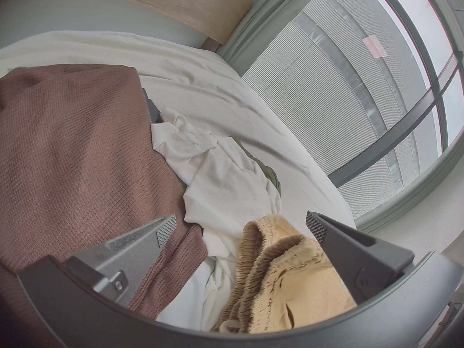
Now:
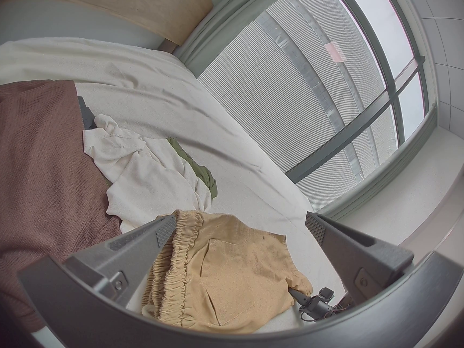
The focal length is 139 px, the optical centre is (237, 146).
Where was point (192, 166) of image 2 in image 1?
[260, 166]
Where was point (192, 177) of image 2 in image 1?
[262, 178]
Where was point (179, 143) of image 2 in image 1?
[241, 141]
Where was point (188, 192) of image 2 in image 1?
[265, 194]
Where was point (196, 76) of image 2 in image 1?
[240, 75]
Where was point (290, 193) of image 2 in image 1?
[334, 197]
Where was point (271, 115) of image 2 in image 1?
[316, 115]
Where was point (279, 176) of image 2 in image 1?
[324, 179]
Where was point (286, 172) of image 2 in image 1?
[328, 175]
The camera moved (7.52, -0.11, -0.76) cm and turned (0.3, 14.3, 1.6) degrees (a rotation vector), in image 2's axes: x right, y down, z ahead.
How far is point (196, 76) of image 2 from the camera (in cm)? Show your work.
Same point in image 1: (240, 75)
Lens distortion: too large to triangulate
Estimated depth ≈ 98.5 cm
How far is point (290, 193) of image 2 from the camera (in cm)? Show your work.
Same point in image 1: (334, 197)
Lens distortion: too large to triangulate
Estimated depth ≈ 97.9 cm
